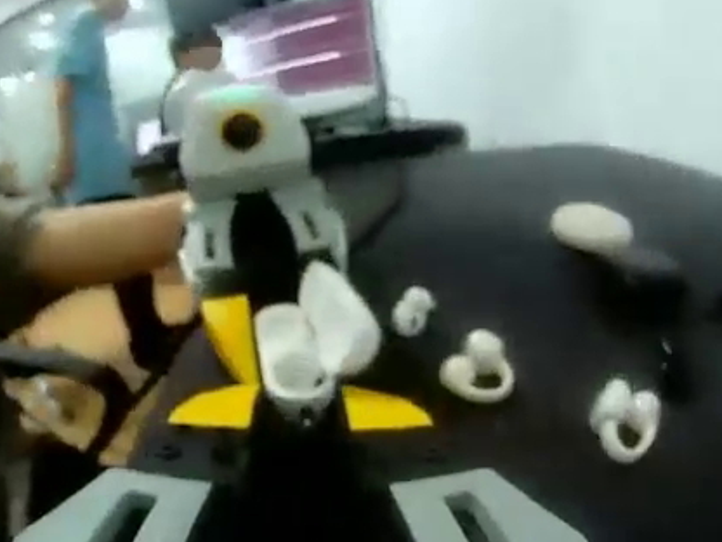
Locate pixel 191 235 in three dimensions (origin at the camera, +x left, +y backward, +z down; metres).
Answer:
(0.091, -0.183, -0.018)

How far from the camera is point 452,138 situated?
1229 millimetres

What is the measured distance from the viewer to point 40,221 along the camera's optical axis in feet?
0.78

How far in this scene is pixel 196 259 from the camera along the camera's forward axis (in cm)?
17.0

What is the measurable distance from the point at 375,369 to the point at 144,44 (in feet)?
9.08

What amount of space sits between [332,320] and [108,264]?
0.801 ft

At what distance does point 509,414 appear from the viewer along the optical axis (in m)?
0.12

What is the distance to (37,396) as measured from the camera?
0.98 meters

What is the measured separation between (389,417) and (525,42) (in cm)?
97.8

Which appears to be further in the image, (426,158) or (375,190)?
(426,158)

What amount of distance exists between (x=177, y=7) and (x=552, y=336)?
94.6cm

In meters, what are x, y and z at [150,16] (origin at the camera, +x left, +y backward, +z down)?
(1.423, -1.774, -1.750)

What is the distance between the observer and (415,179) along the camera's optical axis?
1.541ft

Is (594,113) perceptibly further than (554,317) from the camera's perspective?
Yes

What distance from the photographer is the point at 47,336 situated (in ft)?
4.64

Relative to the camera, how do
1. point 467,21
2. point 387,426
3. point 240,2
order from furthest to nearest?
1. point 467,21
2. point 240,2
3. point 387,426

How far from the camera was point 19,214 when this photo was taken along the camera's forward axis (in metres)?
0.22

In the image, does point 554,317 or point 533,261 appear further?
point 533,261

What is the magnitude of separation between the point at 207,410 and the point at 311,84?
0.68 m

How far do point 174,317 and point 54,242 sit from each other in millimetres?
1519

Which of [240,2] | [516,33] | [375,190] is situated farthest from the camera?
[516,33]

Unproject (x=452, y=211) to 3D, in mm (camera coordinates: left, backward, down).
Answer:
(-86, -332, -54)

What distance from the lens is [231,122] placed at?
0.18m
